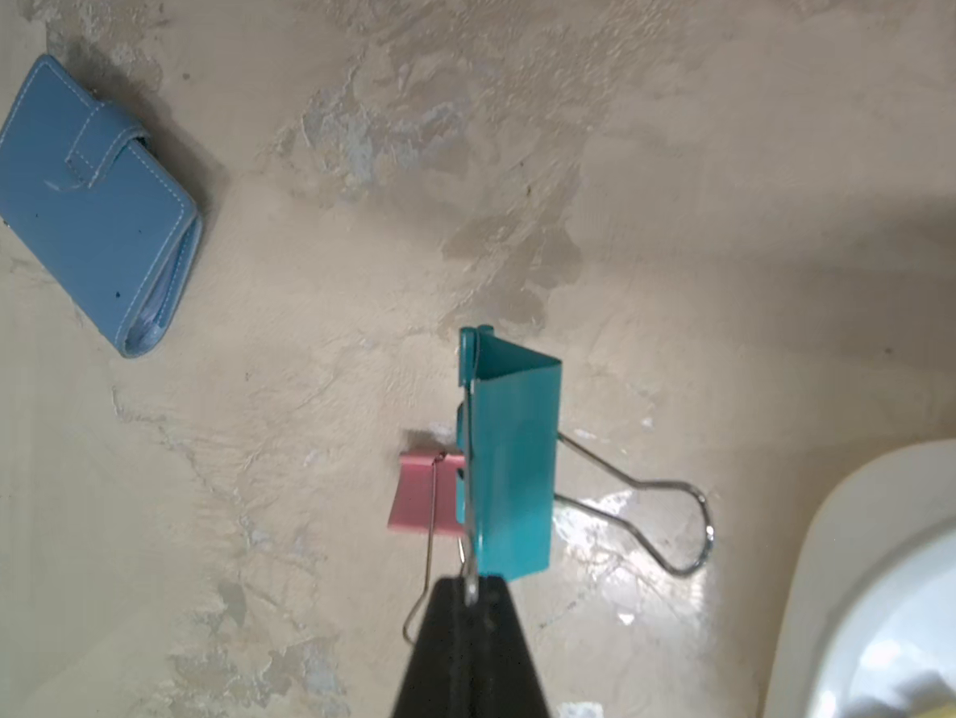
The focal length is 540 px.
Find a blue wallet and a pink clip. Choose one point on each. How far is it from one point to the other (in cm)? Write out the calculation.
Blue wallet: pixel (95, 203), depth ~ 21.2 cm
Pink clip: pixel (421, 496), depth ~ 18.7 cm
Gap in the image plane ~ 16.3 cm
Depth gap = 21.2 - 18.7 = 2.5 cm
Distance = sqrt(gap in the image plane**2 + depth gap**2) = sqrt(16.3**2 + 2.5**2) = 16.5 cm
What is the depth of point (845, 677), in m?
0.101
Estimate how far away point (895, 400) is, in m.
0.149
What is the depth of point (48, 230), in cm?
22.0
